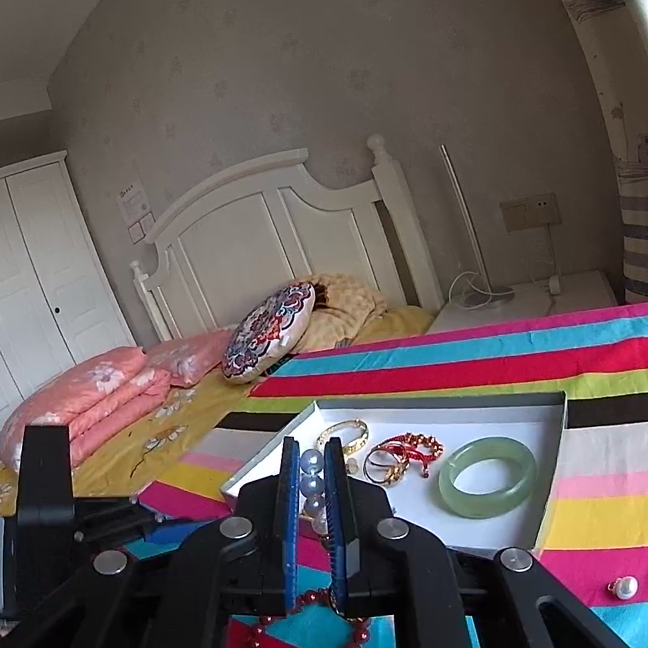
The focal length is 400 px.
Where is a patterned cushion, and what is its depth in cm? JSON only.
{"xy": [278, 320], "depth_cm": 112.8}
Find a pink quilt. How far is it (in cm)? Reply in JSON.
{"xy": [106, 393], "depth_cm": 130.7}
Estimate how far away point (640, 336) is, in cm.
34.9
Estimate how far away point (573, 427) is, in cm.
29.3
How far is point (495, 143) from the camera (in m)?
0.946
